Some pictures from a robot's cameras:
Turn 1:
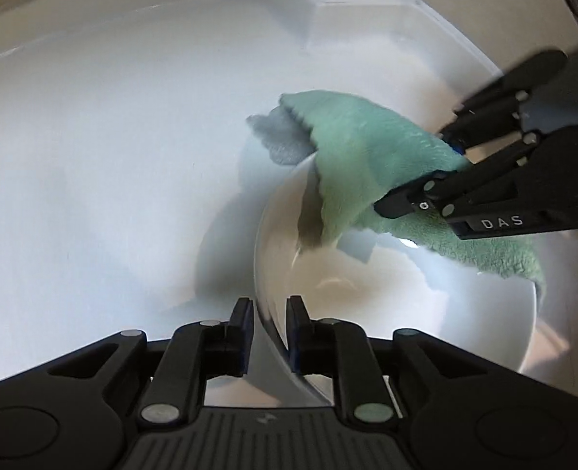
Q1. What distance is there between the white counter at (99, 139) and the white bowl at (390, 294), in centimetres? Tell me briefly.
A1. Looks like 28.9 centimetres.

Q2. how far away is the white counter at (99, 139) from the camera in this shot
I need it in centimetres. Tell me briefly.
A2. 29.7 centimetres from the camera.

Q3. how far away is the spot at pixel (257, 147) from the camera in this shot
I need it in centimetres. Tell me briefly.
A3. 32.5 centimetres or so.

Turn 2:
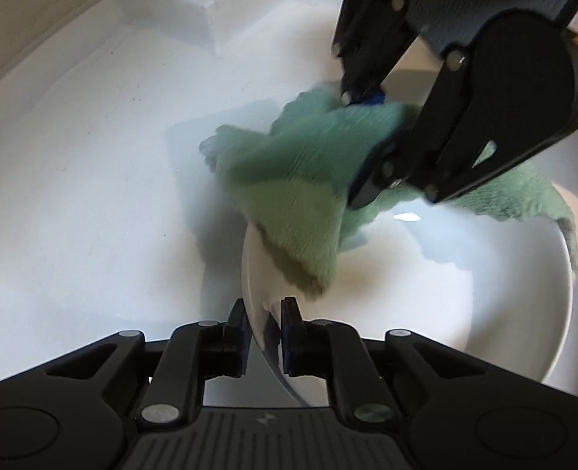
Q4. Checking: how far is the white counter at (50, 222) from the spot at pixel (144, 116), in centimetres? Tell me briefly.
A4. Approximately 14.6 centimetres.

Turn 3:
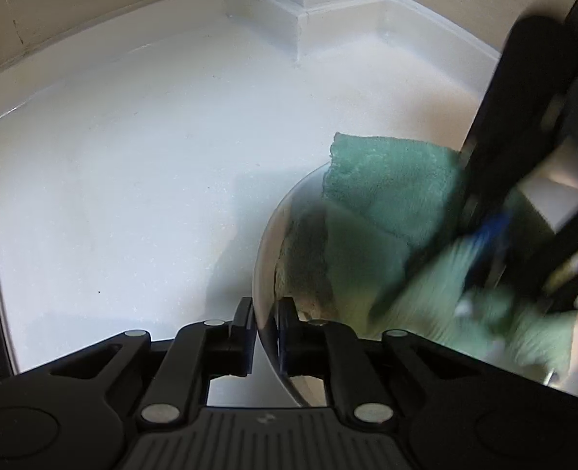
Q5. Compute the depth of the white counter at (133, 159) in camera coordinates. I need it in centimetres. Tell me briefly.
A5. Looks like 27.6 centimetres.

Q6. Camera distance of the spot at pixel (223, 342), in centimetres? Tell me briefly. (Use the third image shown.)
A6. About 10.3 centimetres from the camera.

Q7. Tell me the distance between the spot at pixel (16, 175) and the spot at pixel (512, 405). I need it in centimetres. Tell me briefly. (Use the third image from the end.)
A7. The distance is about 37.1 centimetres.

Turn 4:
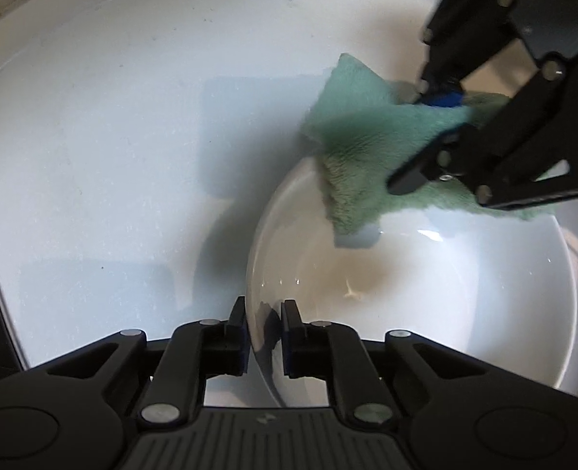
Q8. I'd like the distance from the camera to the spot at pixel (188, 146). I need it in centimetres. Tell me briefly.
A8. That's 29.1 centimetres.

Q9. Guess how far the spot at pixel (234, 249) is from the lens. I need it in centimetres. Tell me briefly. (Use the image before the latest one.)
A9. About 23.8 centimetres from the camera.

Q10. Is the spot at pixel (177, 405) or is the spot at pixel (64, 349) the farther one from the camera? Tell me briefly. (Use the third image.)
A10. It would be the spot at pixel (64, 349).

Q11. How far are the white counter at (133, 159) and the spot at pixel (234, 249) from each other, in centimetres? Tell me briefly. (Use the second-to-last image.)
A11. Around 12.4 centimetres, point to point.

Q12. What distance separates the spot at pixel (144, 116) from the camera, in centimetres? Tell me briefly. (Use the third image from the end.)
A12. That's 34.2 centimetres.

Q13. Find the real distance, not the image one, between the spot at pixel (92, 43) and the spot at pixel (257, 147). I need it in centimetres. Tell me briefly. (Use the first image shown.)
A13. Around 27.5 centimetres.

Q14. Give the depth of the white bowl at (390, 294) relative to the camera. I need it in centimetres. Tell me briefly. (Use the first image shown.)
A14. 24.4 centimetres or so.

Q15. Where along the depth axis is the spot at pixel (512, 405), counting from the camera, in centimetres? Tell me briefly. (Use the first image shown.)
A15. Estimated at 5.6 centimetres.

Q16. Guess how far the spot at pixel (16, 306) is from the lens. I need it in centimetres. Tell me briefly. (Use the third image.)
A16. About 20.5 centimetres from the camera.

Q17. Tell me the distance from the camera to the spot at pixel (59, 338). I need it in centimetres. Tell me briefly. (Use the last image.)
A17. 22.5 centimetres.

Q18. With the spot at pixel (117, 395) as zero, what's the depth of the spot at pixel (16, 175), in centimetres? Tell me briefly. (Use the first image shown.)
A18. 19.3 centimetres behind.

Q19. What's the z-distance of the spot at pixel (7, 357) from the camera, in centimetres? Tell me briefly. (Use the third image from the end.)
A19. 23.1 centimetres from the camera.

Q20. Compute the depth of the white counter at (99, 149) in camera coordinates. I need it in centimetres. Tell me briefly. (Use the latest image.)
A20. It's about 28.7 centimetres away.

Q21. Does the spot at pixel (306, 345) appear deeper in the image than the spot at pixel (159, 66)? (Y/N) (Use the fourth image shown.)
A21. N

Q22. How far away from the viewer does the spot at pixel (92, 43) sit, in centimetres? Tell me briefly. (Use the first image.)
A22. Roughly 36.0 centimetres.

